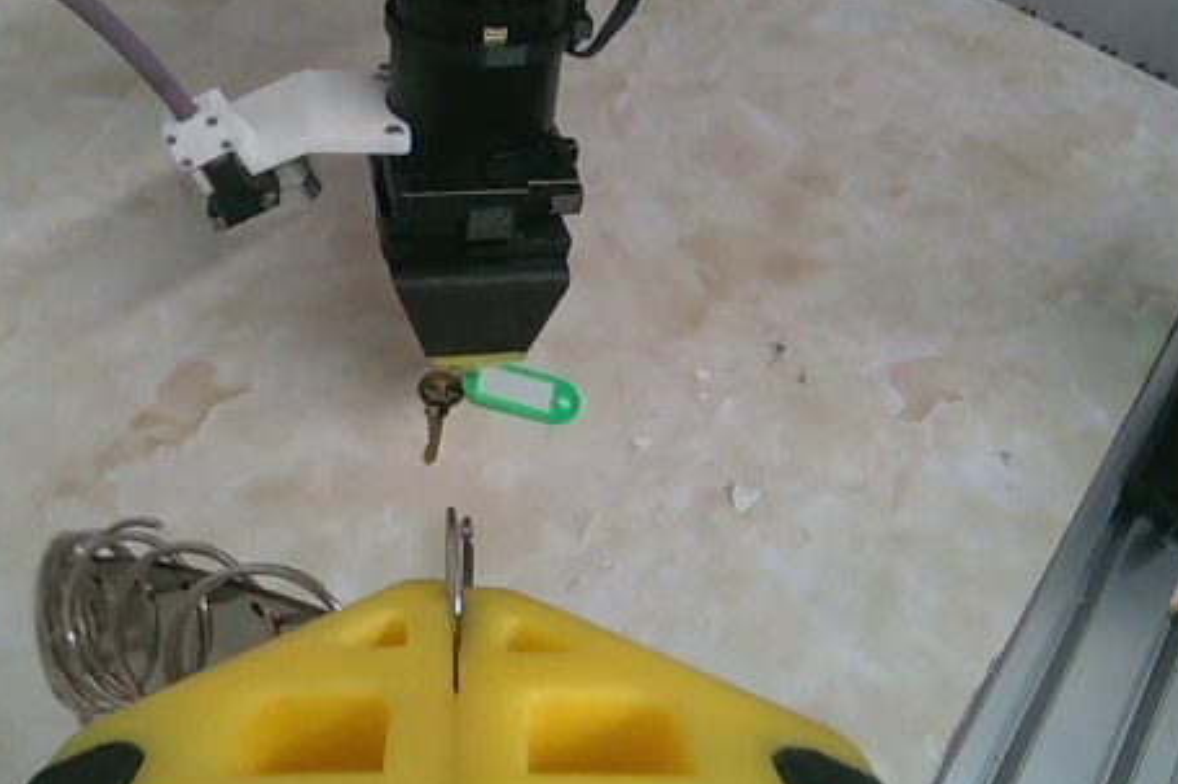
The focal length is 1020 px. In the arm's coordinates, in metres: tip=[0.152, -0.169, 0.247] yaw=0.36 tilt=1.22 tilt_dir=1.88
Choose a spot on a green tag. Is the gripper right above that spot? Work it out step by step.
Green tag: pixel (513, 389)
Going straight down, the gripper lands: below the image
Offset right in the image ≈ 0.054 m
Offset up in the image ≈ 0.201 m
Image right, in the arm's axes = (cos(yaw), sin(yaw)) = (cos(0.36), sin(0.36)) = (0.936, 0.352)
Image up, in the arm's axes = (-sin(yaw), cos(yaw)) = (-0.352, 0.936)
Move = offset right * image right + offset up * image up = 0.054 * (0.936, 0.352) + 0.201 * (-0.352, 0.936) = (-0.020, 0.207) m
Goal = tip + move = (0.152, -0.169) + (-0.020, 0.207) = (0.132, 0.038) m
Length of the move = sqrt((-0.020)^2 + 0.207^2) = 0.208 m
Lined up (within 0.02 m)? 0.208 >= 0.02, so no
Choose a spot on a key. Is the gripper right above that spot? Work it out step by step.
Key: pixel (441, 389)
Going straight down, the gripper lands: below the image
Offset right in the image ≈ 0.024 m
Offset up in the image ≈ 0.189 m
Image right, in the arm's axes = (cos(yaw), sin(yaw)) = (cos(0.36), sin(0.36)) = (0.936, 0.352)
Image up, in the arm's axes = (-sin(yaw), cos(yaw)) = (-0.352, 0.936)
Move = offset right * image right + offset up * image up = 0.024 * (0.936, 0.352) + 0.189 * (-0.352, 0.936) = (-0.044, 0.185) m
Goal = tip + move = (0.152, -0.169) + (-0.044, 0.185) = (0.108, 0.016) m
Length of the move = sqrt((-0.044)^2 + 0.185^2) = 0.190 m
Lined up (within 0.02 m)? 0.190 >= 0.02, so no
